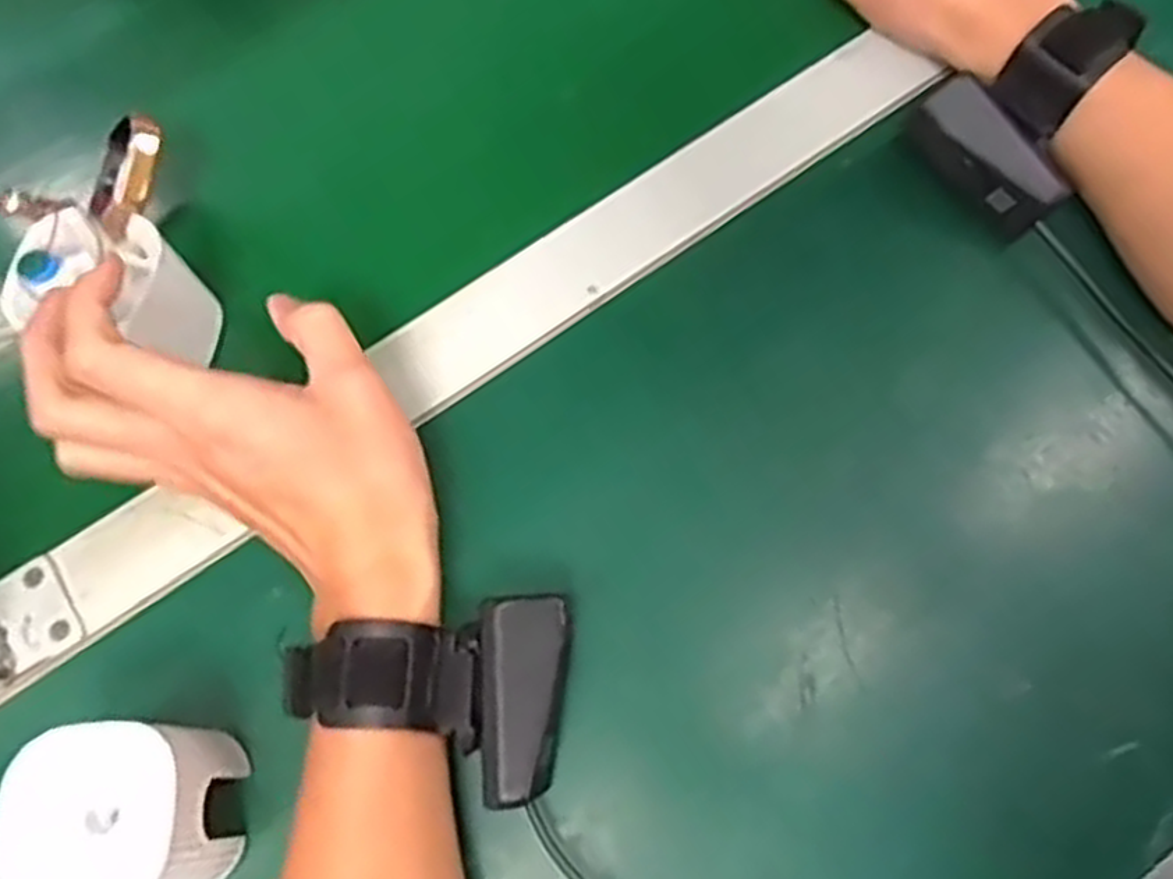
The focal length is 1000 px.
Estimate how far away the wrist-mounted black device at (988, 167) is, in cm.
43.1
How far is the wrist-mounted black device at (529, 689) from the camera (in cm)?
34.7
